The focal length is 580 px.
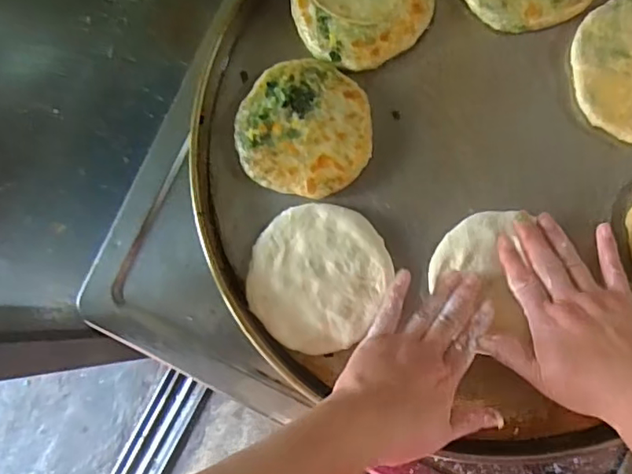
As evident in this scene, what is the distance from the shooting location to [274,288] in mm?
511

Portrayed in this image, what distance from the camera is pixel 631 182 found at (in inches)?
19.07

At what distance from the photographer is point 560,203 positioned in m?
0.492

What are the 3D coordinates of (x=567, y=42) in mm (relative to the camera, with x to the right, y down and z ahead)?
(222, -170, 505)

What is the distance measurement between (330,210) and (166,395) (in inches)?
35.40

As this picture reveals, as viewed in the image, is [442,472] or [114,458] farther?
[114,458]

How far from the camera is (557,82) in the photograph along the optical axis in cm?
50.7

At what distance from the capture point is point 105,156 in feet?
2.070

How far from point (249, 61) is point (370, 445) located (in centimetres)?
36.3

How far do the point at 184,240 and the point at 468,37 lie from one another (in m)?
0.336

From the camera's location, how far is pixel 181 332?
578mm

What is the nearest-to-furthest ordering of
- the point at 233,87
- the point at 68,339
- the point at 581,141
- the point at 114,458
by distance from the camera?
the point at 581,141
the point at 233,87
the point at 68,339
the point at 114,458

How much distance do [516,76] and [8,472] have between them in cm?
134.6

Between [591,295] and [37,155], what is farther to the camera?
[37,155]

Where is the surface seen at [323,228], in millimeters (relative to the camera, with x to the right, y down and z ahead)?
(7, -7, 514)

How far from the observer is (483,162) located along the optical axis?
519 millimetres

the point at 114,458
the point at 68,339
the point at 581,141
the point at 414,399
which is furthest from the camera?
the point at 114,458

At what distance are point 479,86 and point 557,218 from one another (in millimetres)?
141

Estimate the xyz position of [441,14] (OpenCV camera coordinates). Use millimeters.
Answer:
(116, -203, 539)

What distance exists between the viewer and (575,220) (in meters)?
0.489

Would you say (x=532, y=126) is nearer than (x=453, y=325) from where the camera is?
No

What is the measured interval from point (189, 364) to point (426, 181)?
289mm

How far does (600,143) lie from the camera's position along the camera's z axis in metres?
0.493
